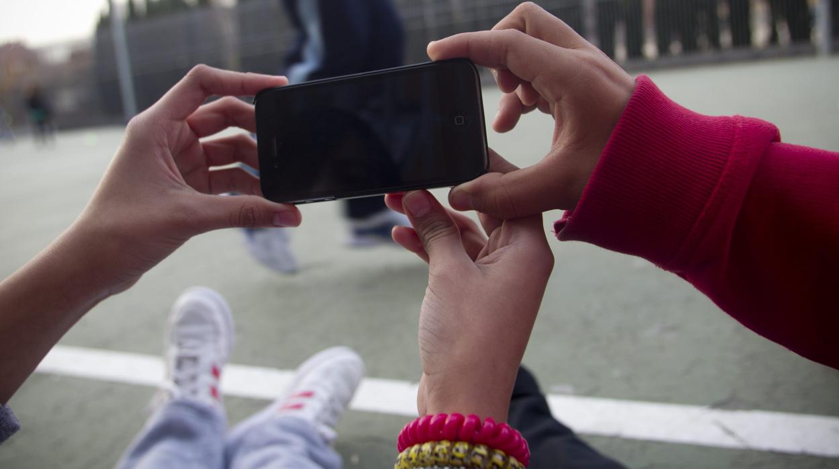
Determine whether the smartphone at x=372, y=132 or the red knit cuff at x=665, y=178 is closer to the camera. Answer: the red knit cuff
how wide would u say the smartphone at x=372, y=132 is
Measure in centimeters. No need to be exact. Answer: 6 centimeters
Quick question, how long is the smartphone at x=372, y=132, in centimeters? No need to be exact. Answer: 12 centimeters
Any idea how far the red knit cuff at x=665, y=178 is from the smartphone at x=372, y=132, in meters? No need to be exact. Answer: 0.16 meters
